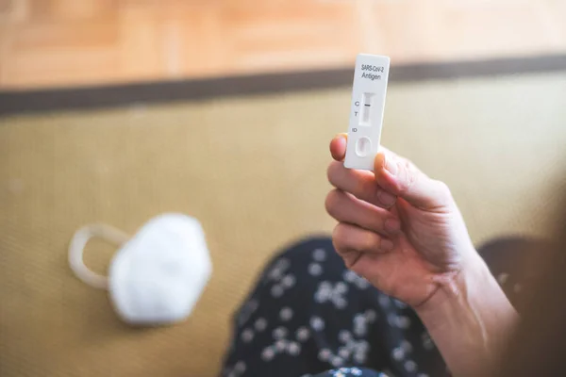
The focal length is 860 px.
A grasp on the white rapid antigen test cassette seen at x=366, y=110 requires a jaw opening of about 21 mm.
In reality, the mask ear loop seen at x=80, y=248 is 68 mm wide.
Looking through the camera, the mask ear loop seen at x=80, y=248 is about 991 mm away.
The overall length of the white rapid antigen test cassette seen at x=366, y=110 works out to 77 mm.
